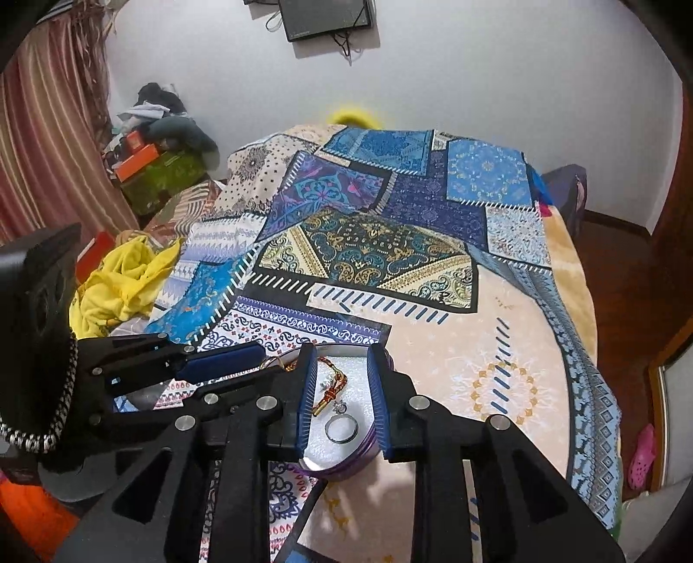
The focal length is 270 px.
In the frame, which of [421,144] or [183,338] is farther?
[421,144]

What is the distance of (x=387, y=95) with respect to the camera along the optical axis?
101.7 cm

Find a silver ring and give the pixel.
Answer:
(341, 429)

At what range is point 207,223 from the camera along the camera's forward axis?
1.856 feet

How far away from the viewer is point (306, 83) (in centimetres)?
105.3

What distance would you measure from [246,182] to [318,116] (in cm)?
92.4

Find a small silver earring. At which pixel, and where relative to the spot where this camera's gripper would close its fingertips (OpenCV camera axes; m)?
[340,407], offset (0.001, 0.046, 0.040)

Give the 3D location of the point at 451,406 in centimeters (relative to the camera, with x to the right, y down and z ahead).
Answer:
(8.0, 8.5, 16.4)

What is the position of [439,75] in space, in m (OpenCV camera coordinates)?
(0.458, -0.947, 0.860)

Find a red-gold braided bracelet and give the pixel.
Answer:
(331, 387)

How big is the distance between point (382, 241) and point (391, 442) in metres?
0.25

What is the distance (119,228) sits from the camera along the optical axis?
4.449 ft

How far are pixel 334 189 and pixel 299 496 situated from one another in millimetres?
477

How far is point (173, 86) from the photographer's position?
110.8 centimetres

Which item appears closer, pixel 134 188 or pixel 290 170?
pixel 290 170

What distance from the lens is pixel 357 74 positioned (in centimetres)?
96.4

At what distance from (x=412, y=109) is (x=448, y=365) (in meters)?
1.27

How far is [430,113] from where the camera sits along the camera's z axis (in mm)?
1022

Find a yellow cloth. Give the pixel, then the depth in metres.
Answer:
[126, 282], 0.491 metres

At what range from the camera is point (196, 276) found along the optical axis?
482mm

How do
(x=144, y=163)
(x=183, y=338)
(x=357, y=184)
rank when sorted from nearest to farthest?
(x=183, y=338) → (x=357, y=184) → (x=144, y=163)
